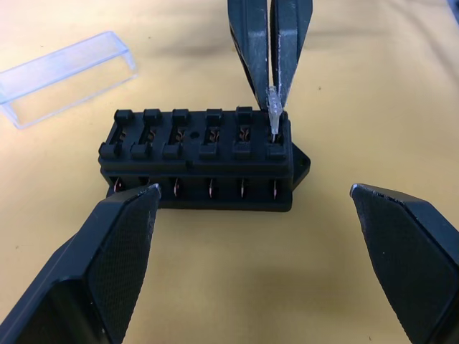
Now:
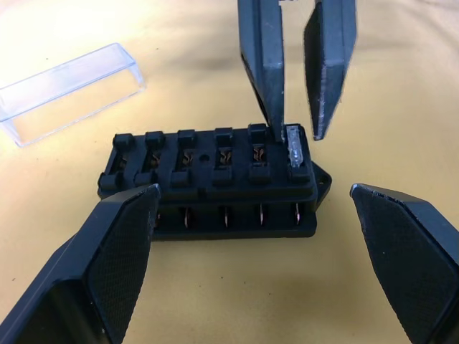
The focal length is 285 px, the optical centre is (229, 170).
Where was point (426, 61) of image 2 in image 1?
[401, 51]
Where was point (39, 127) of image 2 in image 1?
[36, 110]
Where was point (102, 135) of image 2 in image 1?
[97, 118]
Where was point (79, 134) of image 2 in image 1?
[76, 117]
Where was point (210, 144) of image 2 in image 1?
[201, 123]
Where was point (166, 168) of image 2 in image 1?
[158, 144]
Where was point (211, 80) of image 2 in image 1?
[201, 67]
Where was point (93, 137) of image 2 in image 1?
[89, 120]
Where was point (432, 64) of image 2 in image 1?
[406, 54]
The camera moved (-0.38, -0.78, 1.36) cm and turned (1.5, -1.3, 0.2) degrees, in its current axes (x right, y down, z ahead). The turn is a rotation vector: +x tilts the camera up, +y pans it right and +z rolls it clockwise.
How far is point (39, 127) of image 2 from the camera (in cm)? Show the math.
Match in image 1: (36, 110)
Lens distortion: small
Without the rotation = (36, 110) rotated by (-1.5, 1.3, -0.2) degrees = (46, 119)
Parallax in y = 119 - 127 = -8 px, too small to triangulate
Depth by eye ≈ 19.1 cm
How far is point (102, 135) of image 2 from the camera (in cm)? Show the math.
Match in image 1: (97, 118)
Lens distortion: small
Without the rotation = (97, 118) rotated by (-1.5, 1.3, -0.2) degrees = (105, 127)
Parallax in y = 127 - 135 = -8 px, too small to triangulate
Depth by eye ≈ 17.9 cm
